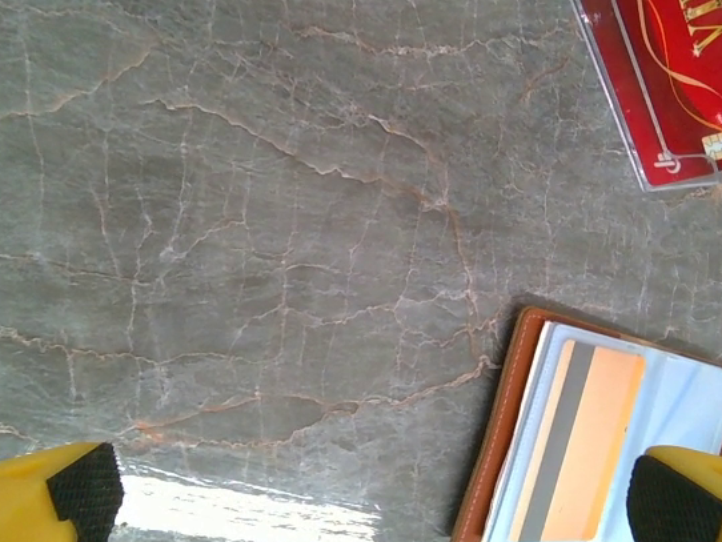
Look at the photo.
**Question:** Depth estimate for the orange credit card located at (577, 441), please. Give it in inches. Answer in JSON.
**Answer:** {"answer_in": 8.5}

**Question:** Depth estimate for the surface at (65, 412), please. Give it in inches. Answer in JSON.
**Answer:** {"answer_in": 6.0}

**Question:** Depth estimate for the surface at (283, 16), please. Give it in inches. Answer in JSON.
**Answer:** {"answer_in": 6.4}

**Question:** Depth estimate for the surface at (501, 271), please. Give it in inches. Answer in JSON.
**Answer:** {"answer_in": 8.1}

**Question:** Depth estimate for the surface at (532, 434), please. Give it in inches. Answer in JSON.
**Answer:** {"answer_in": 8.1}

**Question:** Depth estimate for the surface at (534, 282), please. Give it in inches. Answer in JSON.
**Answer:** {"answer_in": 8.4}

